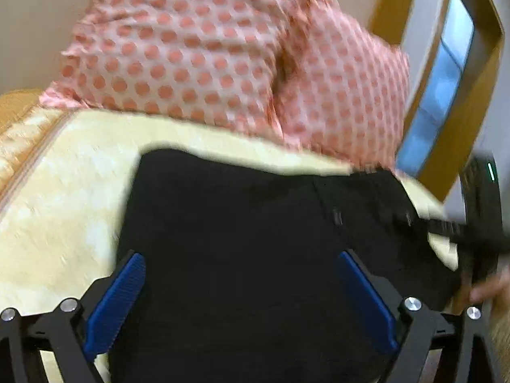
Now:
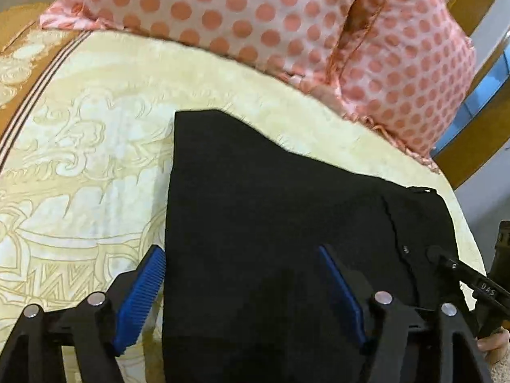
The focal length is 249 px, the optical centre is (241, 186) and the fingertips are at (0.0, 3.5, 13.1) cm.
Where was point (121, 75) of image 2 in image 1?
[101, 133]
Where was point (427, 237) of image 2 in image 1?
[372, 202]
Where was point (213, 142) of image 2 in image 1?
[169, 171]
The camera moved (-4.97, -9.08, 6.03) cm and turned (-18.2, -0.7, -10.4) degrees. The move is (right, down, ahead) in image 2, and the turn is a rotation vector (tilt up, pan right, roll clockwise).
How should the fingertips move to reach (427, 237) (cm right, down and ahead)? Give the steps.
In image 1: (372, 202)
Lens distortion: too large to triangulate
Estimated depth: about 21.7 cm
Right of the camera: about 20.9 cm
Down from the camera: about 5.8 cm
Offset = (right, down, depth) - fingertips = (20.9, 5.8, 21.7) - (0.0, 3.5, 13.1) = (20.9, 2.3, 8.6) cm
Between the fingers? no
